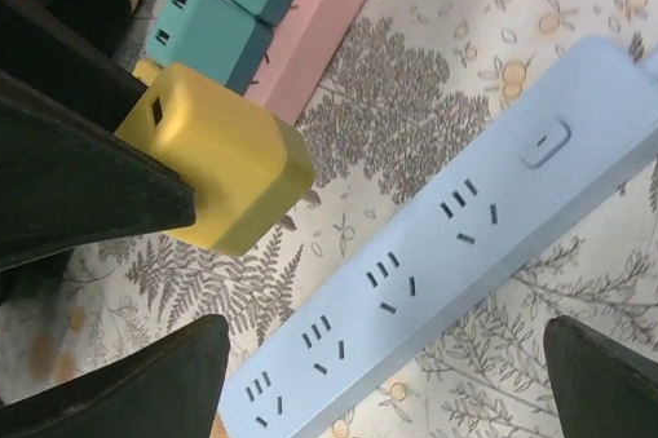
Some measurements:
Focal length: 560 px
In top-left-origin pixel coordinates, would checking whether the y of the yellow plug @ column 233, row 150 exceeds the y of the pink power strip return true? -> yes
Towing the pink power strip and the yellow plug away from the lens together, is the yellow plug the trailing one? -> yes
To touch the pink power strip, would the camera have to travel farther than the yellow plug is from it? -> yes
